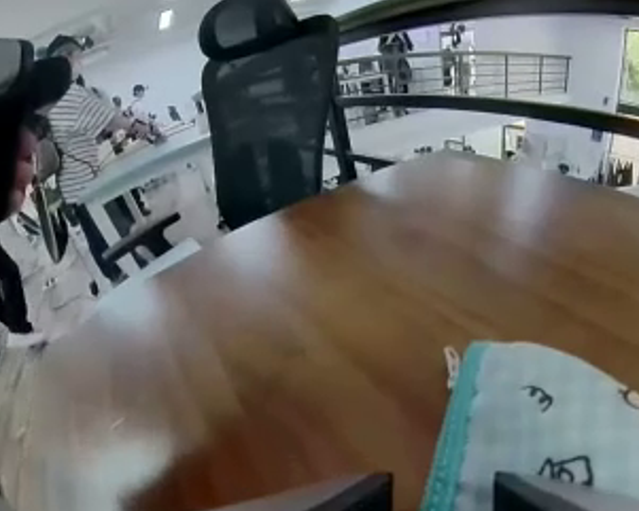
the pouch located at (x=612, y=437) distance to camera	80 mm
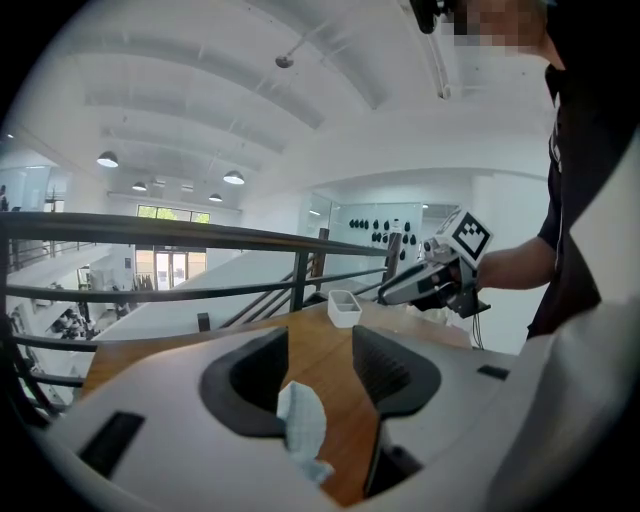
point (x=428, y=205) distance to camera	3280 mm
